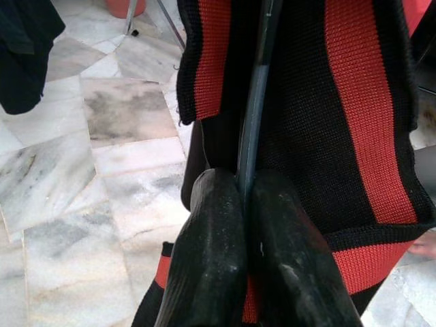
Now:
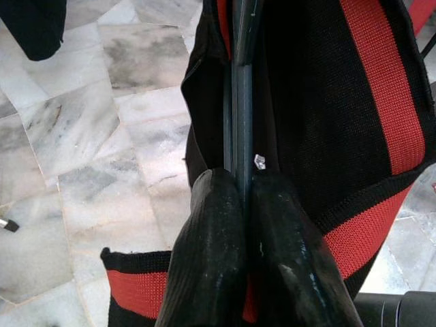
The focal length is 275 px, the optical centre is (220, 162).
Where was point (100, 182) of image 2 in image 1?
[70, 237]
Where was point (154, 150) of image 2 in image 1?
[130, 203]
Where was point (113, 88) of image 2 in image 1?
[91, 139]
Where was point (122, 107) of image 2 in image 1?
[99, 158]
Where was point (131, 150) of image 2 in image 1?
[106, 203]
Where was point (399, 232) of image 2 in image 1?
hidden
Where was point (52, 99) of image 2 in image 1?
[26, 149]
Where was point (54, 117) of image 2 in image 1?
[27, 167]
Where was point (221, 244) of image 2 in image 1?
on the gripper
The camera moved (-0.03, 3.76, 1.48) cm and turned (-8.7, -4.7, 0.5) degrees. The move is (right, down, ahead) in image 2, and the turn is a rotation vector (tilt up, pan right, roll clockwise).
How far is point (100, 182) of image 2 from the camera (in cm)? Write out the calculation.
In image 1: (70, 237)
Lens distortion: small
Corrected for the turn = (70, 237) rotated by (8.7, 4.7, -0.5) degrees = (102, 193)
Parallax in y = 193 - 182 = 11 px
Pixels from centre = 193 - 162 = 31 px
Depth = (focal length · move down - pixels from centre · move ahead) / parallax = (275 · 3.76 - 31 · 1.48) / 11 = (1034 - 45.88) / 11 = 988.12 / 11 = 89.8 cm
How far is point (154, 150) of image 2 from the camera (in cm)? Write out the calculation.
In image 1: (130, 203)
Lens distortion: small
Corrected for the turn = (130, 203) rotated by (8.7, 4.7, -0.5) degrees = (155, 161)
Parallax in y = 161 - 150 = 11 px
Pixels from centre = 161 - 162 = -1 px
Depth = (focal length · move down - pixels from centre · move ahead) / parallax = (275 · 3.76 - (-1) · 1.48) / 11 = (1034 - (-1.48)) / 11 = 1035.48 / 11 = 94.1 cm
